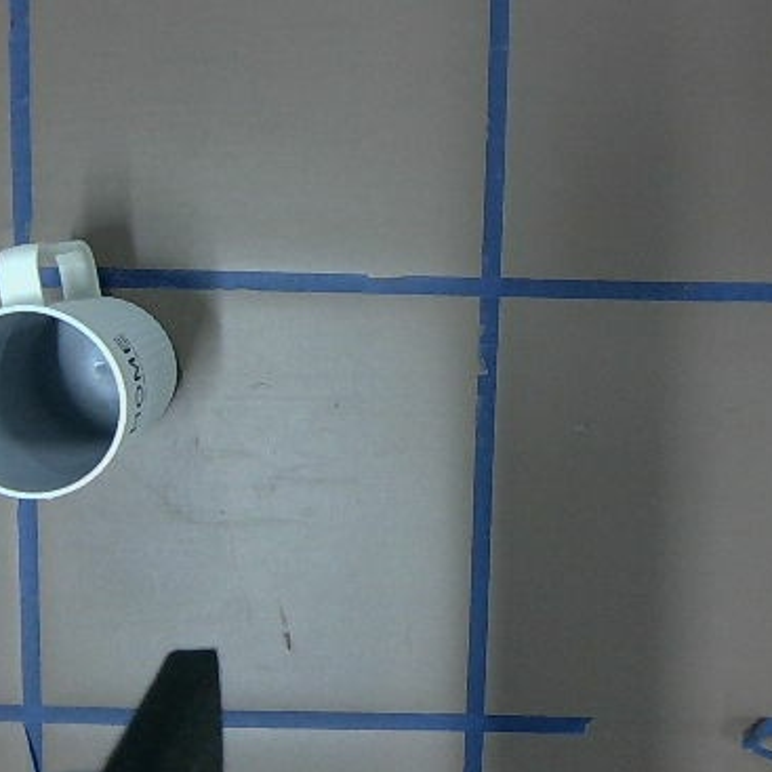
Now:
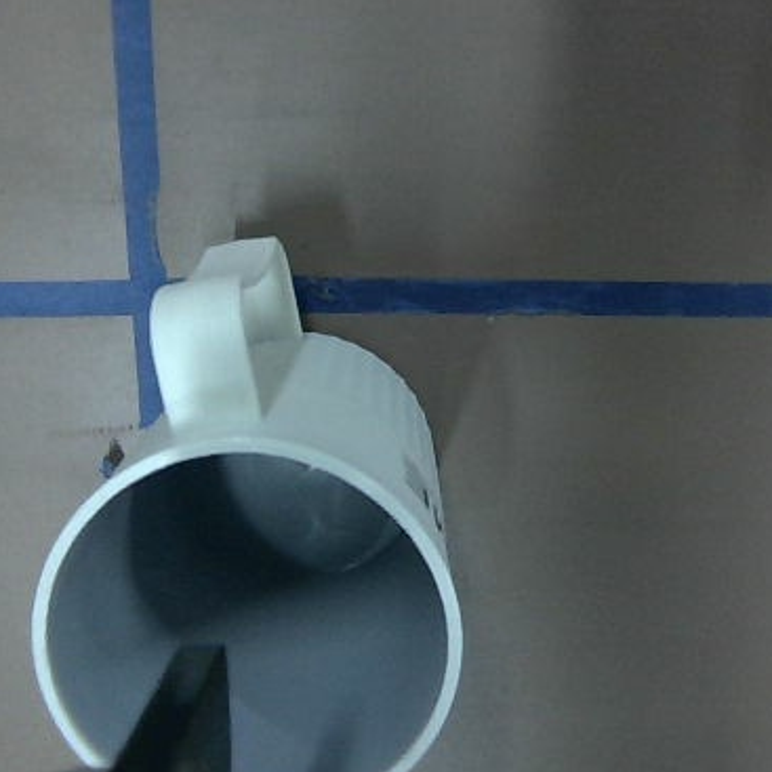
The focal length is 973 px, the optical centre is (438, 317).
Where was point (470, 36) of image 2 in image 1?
[192, 142]
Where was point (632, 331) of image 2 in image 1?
[286, 299]
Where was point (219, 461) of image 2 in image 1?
[60, 368]
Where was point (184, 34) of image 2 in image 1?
[46, 141]
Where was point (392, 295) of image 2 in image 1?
[155, 277]
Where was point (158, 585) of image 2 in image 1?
[14, 419]
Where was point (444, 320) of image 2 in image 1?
[184, 292]
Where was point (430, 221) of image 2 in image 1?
[174, 238]
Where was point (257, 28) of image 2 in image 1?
[83, 138]
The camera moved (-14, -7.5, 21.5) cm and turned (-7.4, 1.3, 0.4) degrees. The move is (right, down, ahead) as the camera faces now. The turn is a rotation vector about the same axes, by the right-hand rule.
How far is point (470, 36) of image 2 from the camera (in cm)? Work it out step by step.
Same point in image 1: (192, 142)
Lens distortion: small
Corrected for the turn = (192, 142) rotated by (7.4, -1.3, -0.4) degrees = (158, 9)
Shift in x = 158 - 470 = -312 px
Pixels from centre = 158 - 438 = -280 px
Depth = (focal length * move right - pixels from centre * move ahead) / shift = (973 * (-14) - (-280) * 21.5) / (-312) = (-13622 - (-6020)) / (-312) = -7602 / (-312) = 24.4 cm
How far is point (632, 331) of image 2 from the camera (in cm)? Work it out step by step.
Same point in image 1: (286, 299)
Lens distortion: small
Corrected for the turn = (286, 299) rotated by (7.4, -1.3, -0.4) degrees = (261, 173)
Shift in x = 261 - 632 = -371 px
Pixels from centre = 261 - 438 = -177 px
Depth = (focal length * move right - pixels from centre * move ahead) / shift = (973 * (-14) - (-177) * 21.5) / (-371) = (-13622 - (-3805.5)) / (-371) = -9816.5 / (-371) = 26.5 cm
